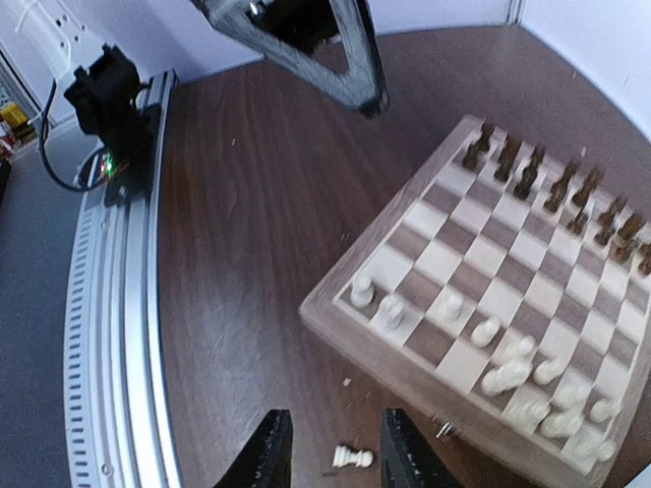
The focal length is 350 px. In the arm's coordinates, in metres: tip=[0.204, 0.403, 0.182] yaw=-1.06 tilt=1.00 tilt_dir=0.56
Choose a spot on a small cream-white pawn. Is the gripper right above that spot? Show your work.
Small cream-white pawn: at (344, 456)
Going straight down, the gripper lands at: (354, 436)
Error right in the image: about -0.008 m
Error up in the image: about -0.016 m
Image right, in the arm's axes = (cos(yaw), sin(yaw)) = (cos(-1.06), sin(-1.06)) = (0.489, -0.872)
Image up, in the arm's axes = (-sin(yaw), cos(yaw)) = (0.872, 0.489)
Move = error right * image right + error up * image up = -0.008 * (0.489, -0.872) + (-0.016) * (0.872, 0.489) = (-0.018, -0.001) m
Target = tip + move = (0.204, 0.403) + (-0.018, -0.001) = (0.186, 0.402) m
Length of the move = sqrt((-0.018)^2 + (-0.001)^2) = 0.018 m
Lined up (within 0.02 m)? 0.018 < 0.02, so yes
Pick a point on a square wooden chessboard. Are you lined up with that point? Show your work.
Square wooden chessboard: at (455, 233)
Going straight down, the gripper lands at: (354, 436)
Error right in the image: about 0.094 m
Error up in the image: about 0.155 m
Image right, in the arm's axes = (cos(yaw), sin(yaw)) = (cos(-1.06), sin(-1.06)) = (0.489, -0.872)
Image up, in the arm's axes = (-sin(yaw), cos(yaw)) = (0.872, 0.489)
Move = error right * image right + error up * image up = 0.094 * (0.489, -0.872) + 0.155 * (0.872, 0.489) = (0.181, -0.006) m
Target = tip + move = (0.204, 0.403) + (0.181, -0.006) = (0.385, 0.397) m
Length of the move = sqrt(0.181^2 + (-0.006)^2) = 0.181 m
Lined up (within 0.02 m)? 0.181 >= 0.02, so no
